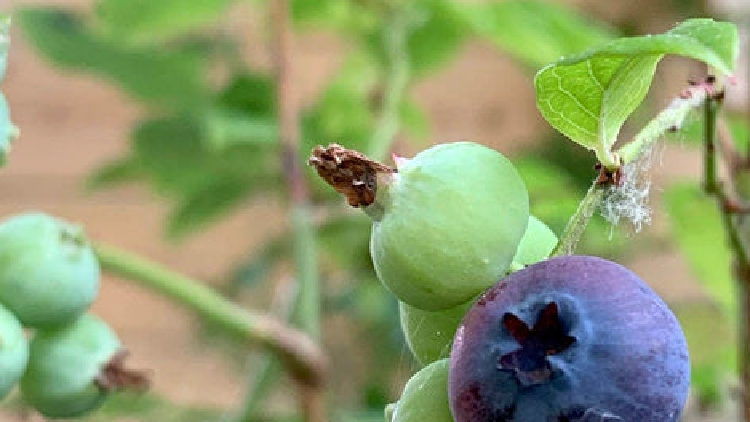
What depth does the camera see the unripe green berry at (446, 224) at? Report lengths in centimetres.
10.6 cm
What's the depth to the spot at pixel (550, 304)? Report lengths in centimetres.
10.2 cm
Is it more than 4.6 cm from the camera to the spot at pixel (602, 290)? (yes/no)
yes
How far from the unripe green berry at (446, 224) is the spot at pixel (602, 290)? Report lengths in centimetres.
1.1 cm
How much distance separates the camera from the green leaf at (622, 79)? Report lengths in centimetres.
10.8 cm
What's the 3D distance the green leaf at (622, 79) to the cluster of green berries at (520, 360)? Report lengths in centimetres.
2.0 cm
